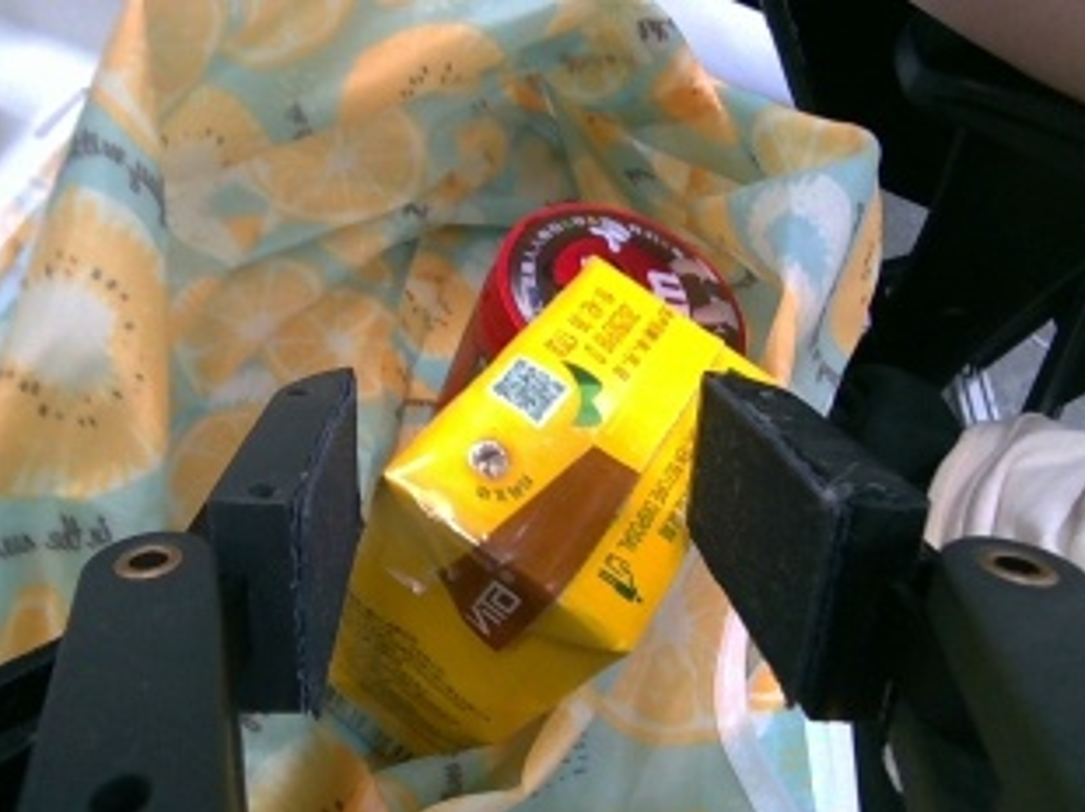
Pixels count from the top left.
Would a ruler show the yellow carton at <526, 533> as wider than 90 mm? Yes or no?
No
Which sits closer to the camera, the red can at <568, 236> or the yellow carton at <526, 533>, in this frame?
yellow carton
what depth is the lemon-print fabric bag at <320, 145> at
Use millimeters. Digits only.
196
